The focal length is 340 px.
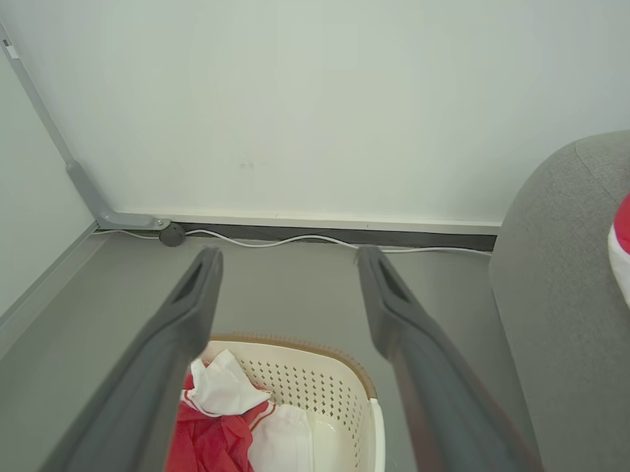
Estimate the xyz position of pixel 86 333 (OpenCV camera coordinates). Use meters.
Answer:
(-0.405, 0.175, 0.574)

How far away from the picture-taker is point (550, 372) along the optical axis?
12.52 inches

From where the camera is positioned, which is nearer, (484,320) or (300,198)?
(484,320)

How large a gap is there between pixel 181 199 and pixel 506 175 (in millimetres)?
597

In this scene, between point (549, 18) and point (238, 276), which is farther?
point (238, 276)

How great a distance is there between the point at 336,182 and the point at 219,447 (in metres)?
0.442

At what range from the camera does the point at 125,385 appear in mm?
63

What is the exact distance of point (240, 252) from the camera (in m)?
0.703

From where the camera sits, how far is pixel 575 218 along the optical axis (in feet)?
1.051

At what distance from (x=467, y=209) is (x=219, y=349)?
46.9 centimetres

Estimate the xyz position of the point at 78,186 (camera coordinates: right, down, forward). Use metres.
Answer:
(-0.493, -0.103, 0.669)

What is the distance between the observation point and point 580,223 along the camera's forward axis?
313 mm

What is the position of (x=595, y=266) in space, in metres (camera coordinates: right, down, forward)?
(0.216, 0.024, 0.285)

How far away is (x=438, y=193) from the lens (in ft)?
2.006

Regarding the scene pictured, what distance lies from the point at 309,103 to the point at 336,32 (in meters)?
0.106

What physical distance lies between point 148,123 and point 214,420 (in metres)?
0.505

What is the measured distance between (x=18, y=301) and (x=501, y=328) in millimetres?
796

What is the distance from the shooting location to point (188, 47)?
0.503 meters

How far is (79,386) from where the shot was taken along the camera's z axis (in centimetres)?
50.1

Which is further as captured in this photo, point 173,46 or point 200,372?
point 173,46

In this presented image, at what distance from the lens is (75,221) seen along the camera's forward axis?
26.38 inches
